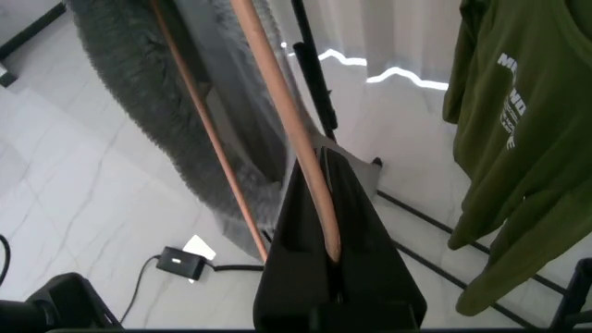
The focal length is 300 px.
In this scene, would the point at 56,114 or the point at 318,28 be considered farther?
the point at 56,114

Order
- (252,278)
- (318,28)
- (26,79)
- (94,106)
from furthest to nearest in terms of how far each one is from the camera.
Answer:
(26,79) → (94,106) → (318,28) → (252,278)

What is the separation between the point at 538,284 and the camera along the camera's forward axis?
858 mm

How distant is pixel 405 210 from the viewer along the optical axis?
1.074 meters

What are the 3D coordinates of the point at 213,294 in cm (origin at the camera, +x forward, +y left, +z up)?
(119.8, 32.1, -50.6)

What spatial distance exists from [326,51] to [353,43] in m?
0.217

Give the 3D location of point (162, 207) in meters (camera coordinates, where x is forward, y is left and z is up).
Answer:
(1.469, 0.644, -0.193)

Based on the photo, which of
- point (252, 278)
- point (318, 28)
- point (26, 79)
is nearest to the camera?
point (252, 278)

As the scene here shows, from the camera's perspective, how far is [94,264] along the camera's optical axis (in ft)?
4.702

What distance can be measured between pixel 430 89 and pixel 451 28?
293mm

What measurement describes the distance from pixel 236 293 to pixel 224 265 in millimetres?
122

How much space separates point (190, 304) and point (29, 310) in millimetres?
907

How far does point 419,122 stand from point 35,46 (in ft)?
12.298

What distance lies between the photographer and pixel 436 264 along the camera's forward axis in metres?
0.945

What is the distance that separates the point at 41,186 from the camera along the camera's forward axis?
6.071 ft

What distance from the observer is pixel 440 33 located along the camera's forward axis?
1151 millimetres

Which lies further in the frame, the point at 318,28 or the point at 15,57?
the point at 15,57

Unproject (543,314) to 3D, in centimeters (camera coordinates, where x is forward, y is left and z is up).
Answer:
(82.2, -69.8, -40.8)

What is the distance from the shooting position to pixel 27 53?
2.974m

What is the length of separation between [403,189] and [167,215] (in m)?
1.078

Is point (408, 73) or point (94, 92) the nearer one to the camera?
point (408, 73)

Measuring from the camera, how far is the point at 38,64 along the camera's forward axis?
2.760 metres

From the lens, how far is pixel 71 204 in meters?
1.678
